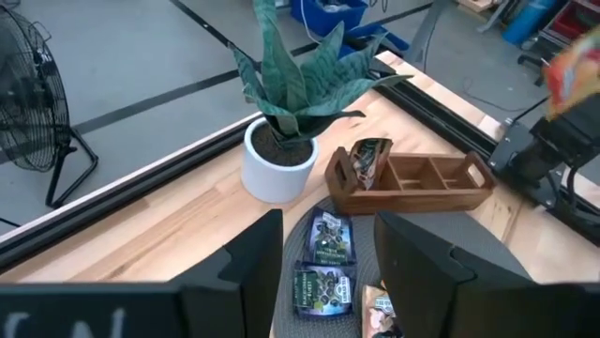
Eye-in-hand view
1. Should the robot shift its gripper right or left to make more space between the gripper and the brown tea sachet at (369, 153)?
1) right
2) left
2
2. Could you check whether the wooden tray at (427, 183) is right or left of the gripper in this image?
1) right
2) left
1
